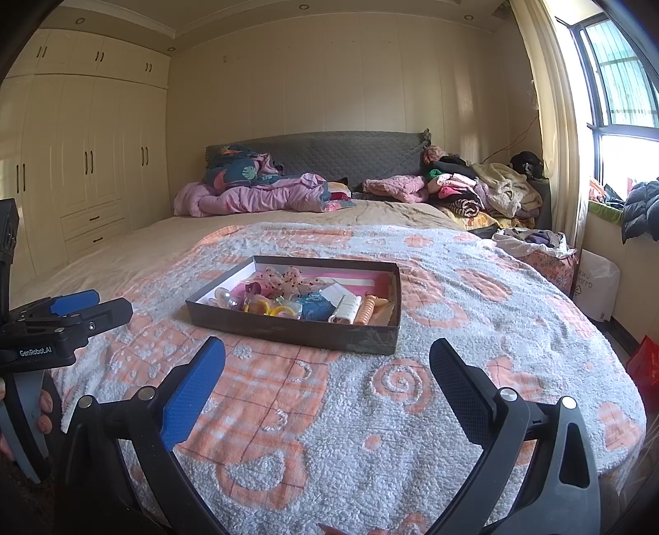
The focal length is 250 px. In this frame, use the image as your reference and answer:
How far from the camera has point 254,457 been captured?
0.162 meters

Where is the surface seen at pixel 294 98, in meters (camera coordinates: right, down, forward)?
(-0.320, -1.679, 2.050)

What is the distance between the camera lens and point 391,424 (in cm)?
19.1

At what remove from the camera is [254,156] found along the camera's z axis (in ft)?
5.480

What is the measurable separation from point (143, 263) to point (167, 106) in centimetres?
285.1

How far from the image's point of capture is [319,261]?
1.646 feet

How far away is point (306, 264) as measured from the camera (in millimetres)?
508

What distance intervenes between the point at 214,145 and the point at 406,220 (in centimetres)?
221.8

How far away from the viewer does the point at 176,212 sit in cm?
160.1

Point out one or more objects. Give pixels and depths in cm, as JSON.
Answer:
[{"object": "jewelry-filled tray", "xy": [288, 329], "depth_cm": 29.5}, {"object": "blanket", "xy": [433, 412], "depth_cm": 19.4}]

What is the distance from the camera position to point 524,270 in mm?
475

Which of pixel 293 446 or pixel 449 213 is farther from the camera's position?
pixel 449 213

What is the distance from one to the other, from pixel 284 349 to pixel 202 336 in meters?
0.124

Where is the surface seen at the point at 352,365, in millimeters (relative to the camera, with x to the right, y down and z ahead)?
(28, 107, 270)

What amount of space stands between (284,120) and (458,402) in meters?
2.607

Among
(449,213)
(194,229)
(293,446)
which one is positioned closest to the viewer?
(293,446)

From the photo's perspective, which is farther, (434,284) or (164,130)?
(164,130)

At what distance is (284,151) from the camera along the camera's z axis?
210.0cm
